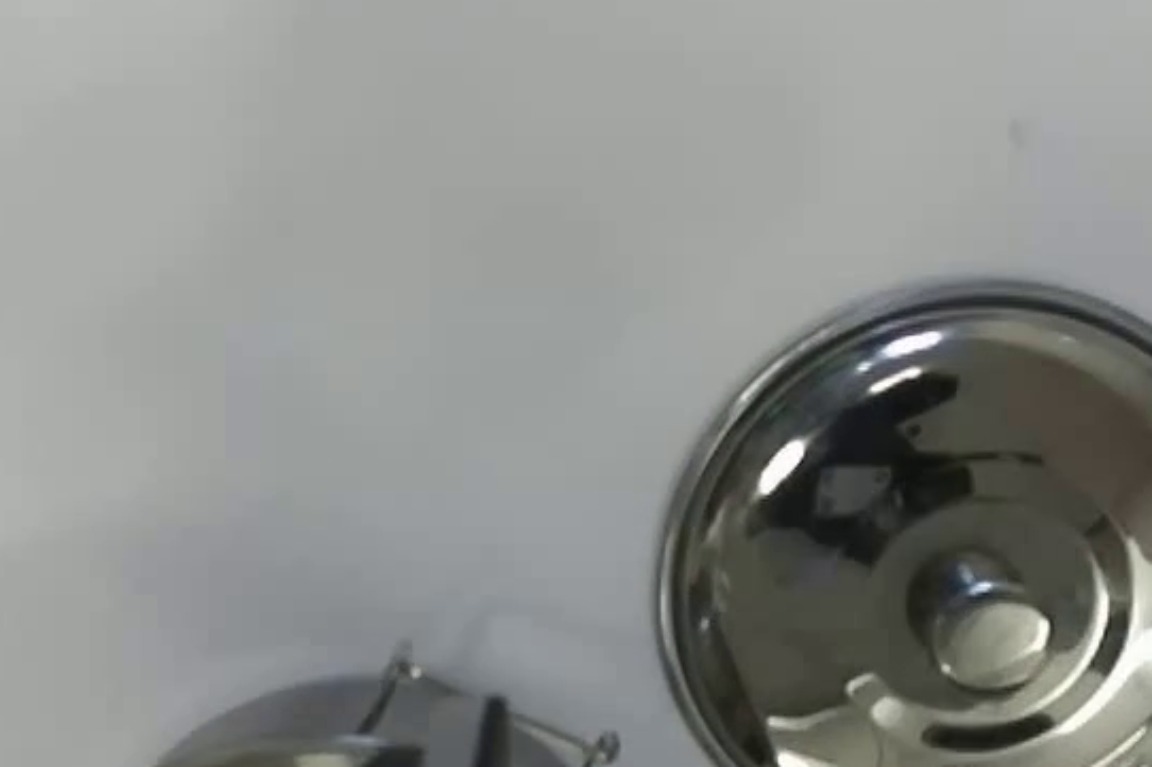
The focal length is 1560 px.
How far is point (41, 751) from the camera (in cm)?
25.9
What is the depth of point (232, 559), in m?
0.25
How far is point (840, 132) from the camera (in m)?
0.23
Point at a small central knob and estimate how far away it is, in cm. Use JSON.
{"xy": [978, 617], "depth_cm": 24.8}
